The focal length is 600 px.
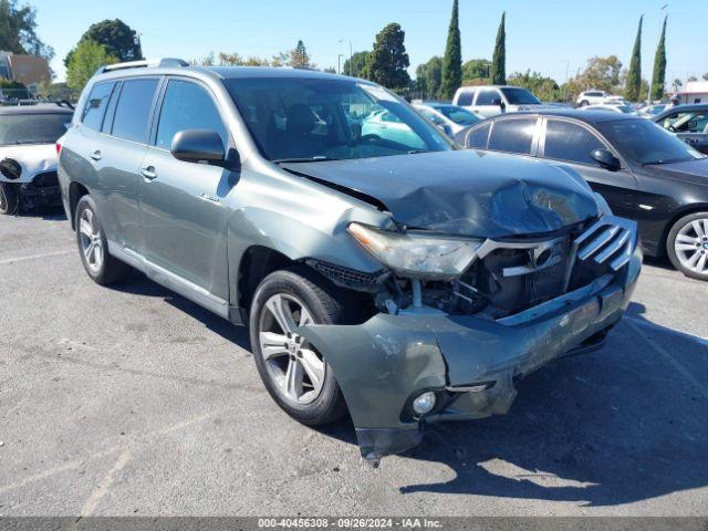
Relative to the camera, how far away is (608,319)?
11.1ft

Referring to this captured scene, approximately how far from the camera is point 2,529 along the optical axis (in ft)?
8.55

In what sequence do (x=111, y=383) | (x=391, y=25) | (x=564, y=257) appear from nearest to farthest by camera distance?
(x=564, y=257) < (x=111, y=383) < (x=391, y=25)

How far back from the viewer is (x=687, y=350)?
4.37 m

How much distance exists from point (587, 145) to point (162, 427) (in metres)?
5.59

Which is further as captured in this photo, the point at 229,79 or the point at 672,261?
the point at 672,261

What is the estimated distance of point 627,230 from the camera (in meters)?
3.65

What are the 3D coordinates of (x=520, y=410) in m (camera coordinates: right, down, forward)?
(0.98, 0.85, 3.53)

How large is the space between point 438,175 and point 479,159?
2.15ft

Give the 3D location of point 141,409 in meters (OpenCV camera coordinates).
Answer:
(-1.27, 0.86, 3.58)

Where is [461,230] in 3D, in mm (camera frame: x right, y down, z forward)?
(502, -162, 2801)

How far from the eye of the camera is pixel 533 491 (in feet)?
9.26

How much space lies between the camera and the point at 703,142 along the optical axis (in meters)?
9.29

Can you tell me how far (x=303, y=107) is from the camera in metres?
4.03

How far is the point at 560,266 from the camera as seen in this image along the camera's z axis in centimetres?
329

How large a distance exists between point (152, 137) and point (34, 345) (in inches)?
70.5

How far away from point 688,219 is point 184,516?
18.4 ft

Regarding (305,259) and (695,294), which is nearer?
(305,259)

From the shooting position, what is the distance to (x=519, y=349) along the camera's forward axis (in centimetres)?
270

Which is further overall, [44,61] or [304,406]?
[44,61]

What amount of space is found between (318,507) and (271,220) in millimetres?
1450

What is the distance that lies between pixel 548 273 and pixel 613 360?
1386 millimetres

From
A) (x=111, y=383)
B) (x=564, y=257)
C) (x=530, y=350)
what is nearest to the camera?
(x=530, y=350)
